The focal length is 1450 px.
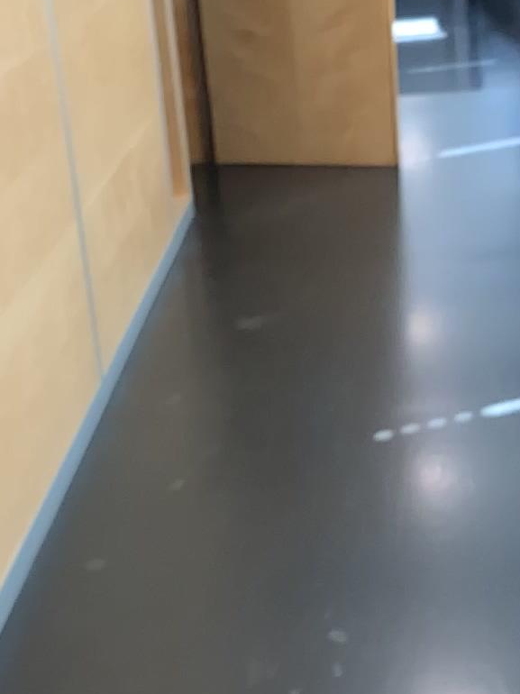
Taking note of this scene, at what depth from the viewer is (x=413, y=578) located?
319 centimetres

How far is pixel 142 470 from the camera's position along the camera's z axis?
3.85m

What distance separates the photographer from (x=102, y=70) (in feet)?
15.7

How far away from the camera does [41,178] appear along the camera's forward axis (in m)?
3.83

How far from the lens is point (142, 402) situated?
4.28 m

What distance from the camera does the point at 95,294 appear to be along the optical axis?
4487 millimetres

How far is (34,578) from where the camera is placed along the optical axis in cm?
334

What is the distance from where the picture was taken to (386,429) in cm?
397
